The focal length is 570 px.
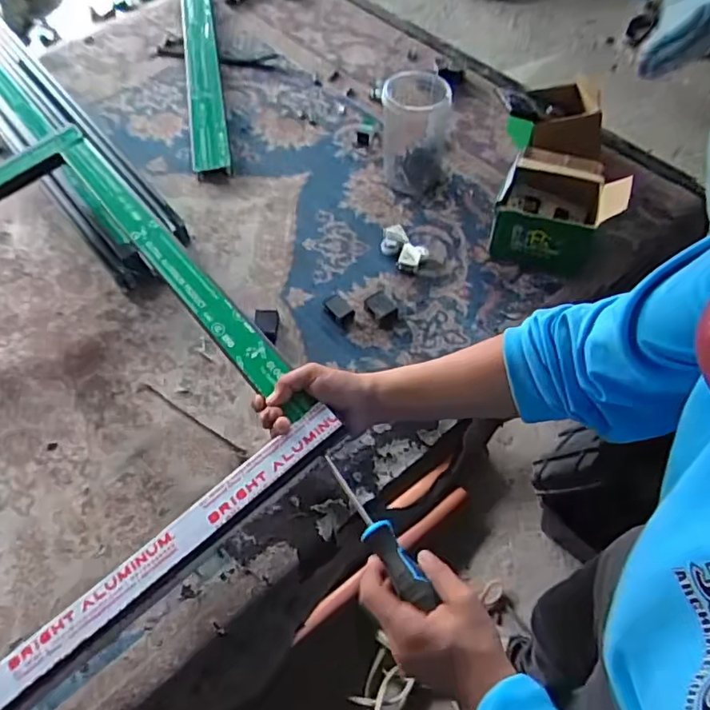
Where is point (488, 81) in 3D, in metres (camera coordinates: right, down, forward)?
(0.277, -0.567, 1.176)

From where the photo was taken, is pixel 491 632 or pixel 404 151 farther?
pixel 404 151

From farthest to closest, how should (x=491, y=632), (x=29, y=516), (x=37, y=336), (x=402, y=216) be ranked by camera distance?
(x=402, y=216)
(x=37, y=336)
(x=29, y=516)
(x=491, y=632)

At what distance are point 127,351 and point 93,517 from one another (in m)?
0.245

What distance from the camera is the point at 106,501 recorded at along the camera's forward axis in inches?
27.72

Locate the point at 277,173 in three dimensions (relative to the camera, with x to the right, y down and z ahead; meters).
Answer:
(-0.145, -0.336, 1.051)

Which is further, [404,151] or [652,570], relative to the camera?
[404,151]

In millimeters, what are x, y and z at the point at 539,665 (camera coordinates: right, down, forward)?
(356, 601, 1095)

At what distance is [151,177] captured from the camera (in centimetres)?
101.6

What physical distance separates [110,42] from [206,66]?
0.303 m

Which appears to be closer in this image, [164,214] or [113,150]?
[164,214]

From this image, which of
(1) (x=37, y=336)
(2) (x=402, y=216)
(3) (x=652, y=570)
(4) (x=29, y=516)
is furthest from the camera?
(2) (x=402, y=216)

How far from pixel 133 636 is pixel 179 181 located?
74.1 centimetres

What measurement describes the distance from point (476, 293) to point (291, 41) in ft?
2.582

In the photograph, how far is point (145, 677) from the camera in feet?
1.952

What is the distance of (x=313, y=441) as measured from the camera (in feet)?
1.861

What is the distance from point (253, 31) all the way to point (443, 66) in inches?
17.58

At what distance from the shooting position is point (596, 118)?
0.980 meters

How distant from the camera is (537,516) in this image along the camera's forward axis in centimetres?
147.8

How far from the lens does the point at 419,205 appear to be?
97.7 centimetres

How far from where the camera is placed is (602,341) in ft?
1.478

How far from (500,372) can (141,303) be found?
0.572 meters

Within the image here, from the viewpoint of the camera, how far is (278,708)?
3.952 feet
